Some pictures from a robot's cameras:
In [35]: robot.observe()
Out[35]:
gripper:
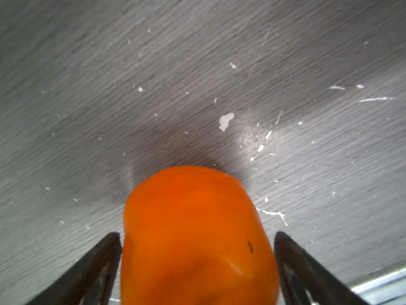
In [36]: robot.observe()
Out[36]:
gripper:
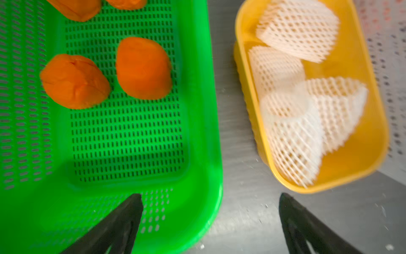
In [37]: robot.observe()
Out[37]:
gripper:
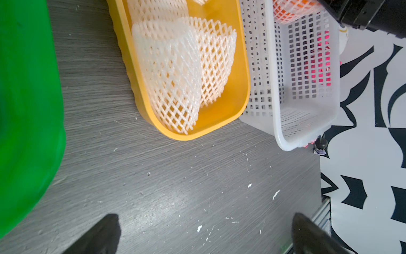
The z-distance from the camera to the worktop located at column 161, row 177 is 0.250 m.
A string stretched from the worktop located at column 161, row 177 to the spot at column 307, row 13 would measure 0.300 m.
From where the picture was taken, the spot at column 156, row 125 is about 0.174 m away.
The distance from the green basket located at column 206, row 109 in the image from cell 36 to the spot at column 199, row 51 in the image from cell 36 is 0.050 m.
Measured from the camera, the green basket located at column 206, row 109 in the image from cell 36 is 0.130 m away.
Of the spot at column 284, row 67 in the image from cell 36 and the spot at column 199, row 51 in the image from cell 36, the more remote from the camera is the spot at column 284, row 67 in the image from cell 36.
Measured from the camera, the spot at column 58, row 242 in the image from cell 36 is 0.145 m away.
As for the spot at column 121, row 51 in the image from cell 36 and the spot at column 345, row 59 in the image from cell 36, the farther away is the spot at column 345, row 59 in the image from cell 36.
